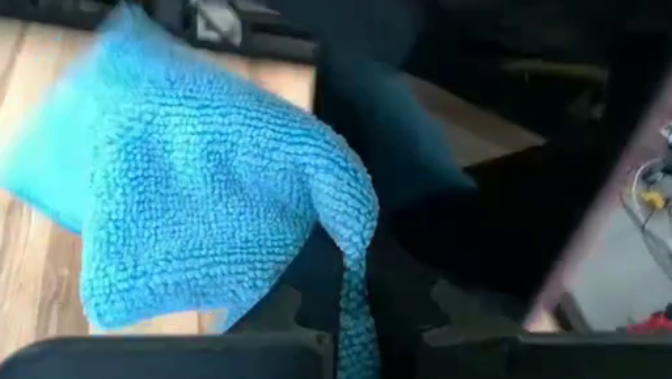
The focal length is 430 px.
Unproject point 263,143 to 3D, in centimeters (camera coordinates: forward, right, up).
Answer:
(10.2, -1.8, 1.1)

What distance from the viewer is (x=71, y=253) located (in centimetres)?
28.8

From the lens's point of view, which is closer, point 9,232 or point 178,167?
point 178,167

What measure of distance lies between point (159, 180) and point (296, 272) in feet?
0.168

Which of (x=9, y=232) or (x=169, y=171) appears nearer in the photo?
(x=169, y=171)

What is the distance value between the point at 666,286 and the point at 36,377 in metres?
2.297

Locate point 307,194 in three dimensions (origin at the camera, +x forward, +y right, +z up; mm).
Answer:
(100, -7, -1)

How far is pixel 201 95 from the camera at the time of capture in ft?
0.354

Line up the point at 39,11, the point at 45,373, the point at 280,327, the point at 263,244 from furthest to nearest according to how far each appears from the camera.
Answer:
the point at 39,11 > the point at 263,244 > the point at 280,327 > the point at 45,373

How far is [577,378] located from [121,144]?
0.104 meters

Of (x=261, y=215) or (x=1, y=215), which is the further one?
(x=1, y=215)

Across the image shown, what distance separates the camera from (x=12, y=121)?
330 mm

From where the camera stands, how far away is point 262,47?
0.488 m

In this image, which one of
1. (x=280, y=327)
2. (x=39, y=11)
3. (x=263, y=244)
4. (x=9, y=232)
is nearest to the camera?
(x=280, y=327)

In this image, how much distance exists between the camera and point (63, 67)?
0.381 m

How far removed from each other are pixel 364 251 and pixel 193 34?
0.435 meters

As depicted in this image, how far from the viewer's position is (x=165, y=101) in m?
0.106

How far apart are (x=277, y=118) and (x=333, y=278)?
4.7 centimetres

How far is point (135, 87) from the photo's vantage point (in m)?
0.107

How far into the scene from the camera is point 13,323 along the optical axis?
25.1cm

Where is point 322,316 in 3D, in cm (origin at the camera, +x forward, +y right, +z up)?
(6.2, -0.2, -1.8)

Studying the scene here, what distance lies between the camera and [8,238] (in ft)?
0.912

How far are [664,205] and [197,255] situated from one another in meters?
2.644
